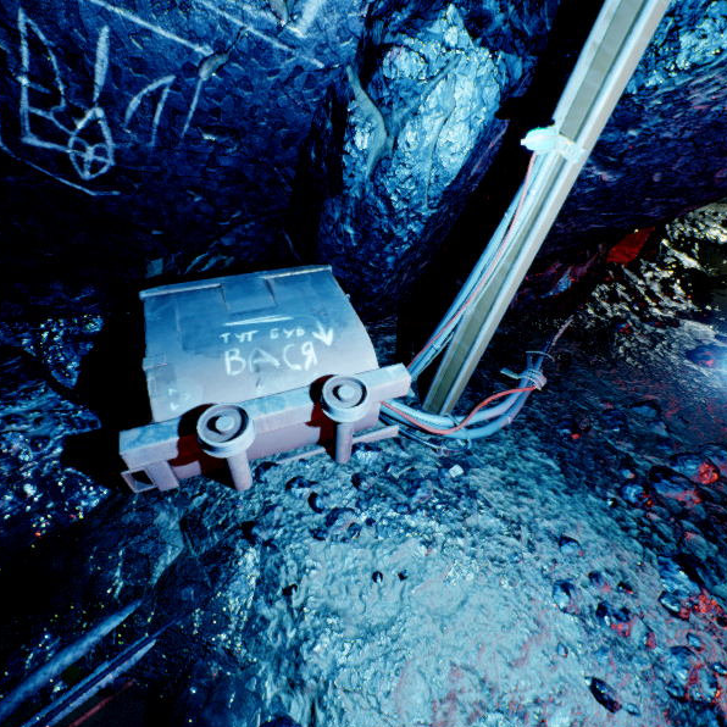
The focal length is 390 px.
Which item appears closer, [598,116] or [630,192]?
[598,116]

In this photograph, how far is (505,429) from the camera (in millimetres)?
3064

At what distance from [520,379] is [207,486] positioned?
110 inches

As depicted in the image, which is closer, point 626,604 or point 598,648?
point 598,648

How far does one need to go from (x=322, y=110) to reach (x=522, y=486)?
8.88 feet

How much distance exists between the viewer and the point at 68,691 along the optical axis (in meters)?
1.62

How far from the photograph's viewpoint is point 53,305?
2701 mm

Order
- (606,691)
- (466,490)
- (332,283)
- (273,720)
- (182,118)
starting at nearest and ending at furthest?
(273,720)
(606,691)
(182,118)
(466,490)
(332,283)

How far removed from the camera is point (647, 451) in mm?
3125

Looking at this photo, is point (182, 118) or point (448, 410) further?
point (448, 410)

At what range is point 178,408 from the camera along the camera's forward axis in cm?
211

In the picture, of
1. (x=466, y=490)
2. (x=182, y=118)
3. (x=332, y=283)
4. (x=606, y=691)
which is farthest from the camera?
(x=332, y=283)

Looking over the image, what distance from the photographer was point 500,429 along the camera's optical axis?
120 inches

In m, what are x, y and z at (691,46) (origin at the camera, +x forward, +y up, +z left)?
(1.64, 1.33, -1.38)

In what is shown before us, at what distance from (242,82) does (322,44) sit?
1.49ft

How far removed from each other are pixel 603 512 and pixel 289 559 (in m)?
2.05

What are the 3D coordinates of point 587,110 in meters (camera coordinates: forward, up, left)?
(1.72, 1.11, -0.99)

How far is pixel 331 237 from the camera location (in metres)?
2.83

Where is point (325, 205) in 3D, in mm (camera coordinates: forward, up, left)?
(2649, 1074, 262)

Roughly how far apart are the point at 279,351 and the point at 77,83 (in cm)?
162

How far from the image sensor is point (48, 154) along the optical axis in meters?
2.16

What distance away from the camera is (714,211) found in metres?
11.1

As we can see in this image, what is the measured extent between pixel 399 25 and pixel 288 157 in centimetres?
101
